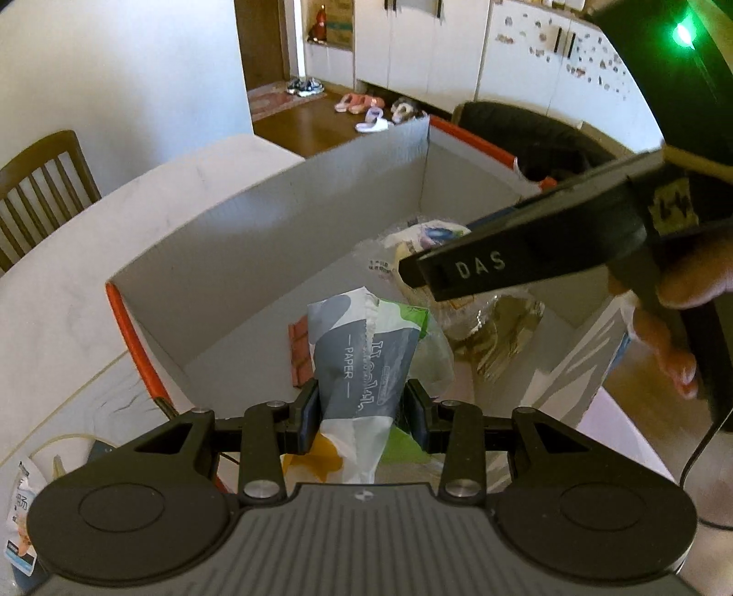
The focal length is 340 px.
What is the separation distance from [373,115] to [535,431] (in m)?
2.292

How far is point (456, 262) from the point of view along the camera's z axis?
119 millimetres

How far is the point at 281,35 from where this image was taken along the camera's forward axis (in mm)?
2203

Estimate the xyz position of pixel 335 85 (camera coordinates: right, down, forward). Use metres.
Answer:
(-0.244, -1.736, 2.328)

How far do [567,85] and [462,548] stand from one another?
180.5 cm

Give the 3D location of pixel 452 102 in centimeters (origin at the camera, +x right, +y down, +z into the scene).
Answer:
(51.3, -118.6, 172.4)

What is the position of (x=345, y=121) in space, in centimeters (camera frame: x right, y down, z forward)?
(-13.7, -122.4, 206.8)

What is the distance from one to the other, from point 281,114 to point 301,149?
0.608 meters

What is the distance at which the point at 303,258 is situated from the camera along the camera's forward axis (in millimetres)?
269

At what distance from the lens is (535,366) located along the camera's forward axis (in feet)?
0.794

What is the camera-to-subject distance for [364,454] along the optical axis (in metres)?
0.112

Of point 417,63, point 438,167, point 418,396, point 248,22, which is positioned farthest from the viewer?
point 248,22

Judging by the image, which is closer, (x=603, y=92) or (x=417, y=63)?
(x=603, y=92)

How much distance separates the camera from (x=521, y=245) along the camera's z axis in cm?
9.6

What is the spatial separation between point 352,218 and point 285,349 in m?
0.121

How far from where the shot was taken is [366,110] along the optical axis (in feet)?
6.914

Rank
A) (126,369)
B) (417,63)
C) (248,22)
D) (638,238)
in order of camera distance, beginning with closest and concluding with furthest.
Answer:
(638,238)
(126,369)
(417,63)
(248,22)

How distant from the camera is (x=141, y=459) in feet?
0.191

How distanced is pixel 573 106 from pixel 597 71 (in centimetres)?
24.0

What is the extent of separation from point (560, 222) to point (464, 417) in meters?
0.062

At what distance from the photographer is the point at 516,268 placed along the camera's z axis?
10.1 cm

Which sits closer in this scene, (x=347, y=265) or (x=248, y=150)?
(x=347, y=265)

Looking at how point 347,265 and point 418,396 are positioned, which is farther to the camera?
point 347,265
